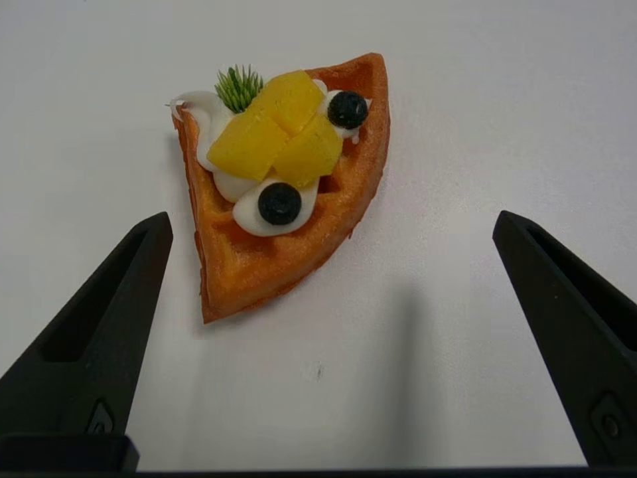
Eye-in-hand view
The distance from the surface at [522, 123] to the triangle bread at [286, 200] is 11.9 centimeters.
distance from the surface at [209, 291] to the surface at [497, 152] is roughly 13.1 centimeters
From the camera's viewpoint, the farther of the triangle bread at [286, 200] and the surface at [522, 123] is the surface at [522, 123].
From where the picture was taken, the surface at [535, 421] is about 15.9 centimeters away.
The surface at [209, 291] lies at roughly 13.8 centimeters from the camera.
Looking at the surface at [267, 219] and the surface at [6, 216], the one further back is the surface at [6, 216].
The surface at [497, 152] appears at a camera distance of 18.3 centimeters.
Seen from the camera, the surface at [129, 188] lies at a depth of 18.0 centimeters.
